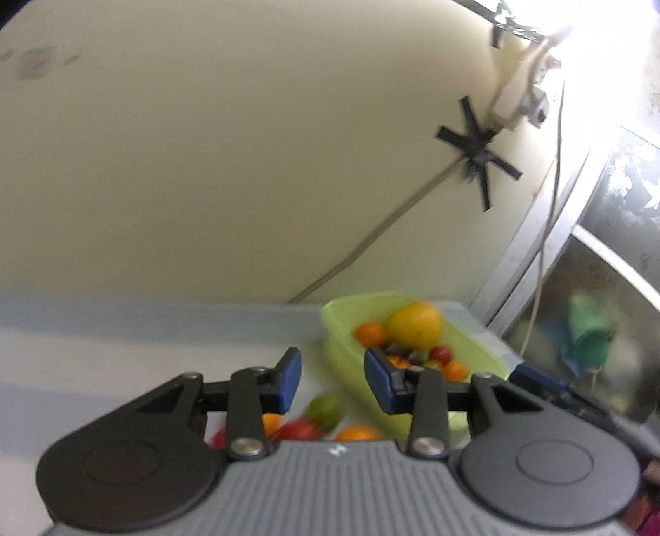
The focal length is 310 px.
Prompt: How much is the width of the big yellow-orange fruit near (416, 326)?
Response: 2.3 inches

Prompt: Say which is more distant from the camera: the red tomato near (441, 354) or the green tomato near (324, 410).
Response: The red tomato

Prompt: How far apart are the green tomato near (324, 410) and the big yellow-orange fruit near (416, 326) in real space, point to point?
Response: 5.8 inches

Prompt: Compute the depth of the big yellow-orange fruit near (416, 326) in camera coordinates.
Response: 12.4 inches

